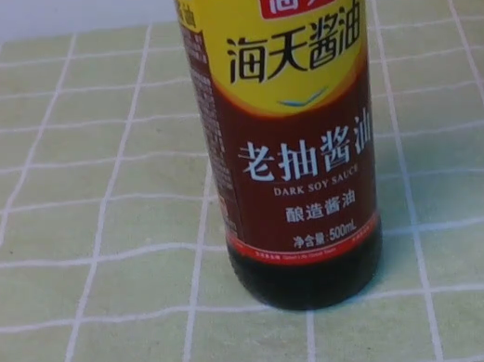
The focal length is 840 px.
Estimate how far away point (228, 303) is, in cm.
35.0
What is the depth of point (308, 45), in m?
0.258
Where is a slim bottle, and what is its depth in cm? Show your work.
Pixel: (292, 132)
Endpoints: (203, 129), (372, 118)
Size in the image = √((372 - 203)² + (129 - 118)²) = 169 px
Actual size ≈ 6.0 cm
Distance from the camera = focal length · actual size / size in the image = 840 · 6.0 / 169 = 29.8 cm
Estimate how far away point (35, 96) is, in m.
0.500
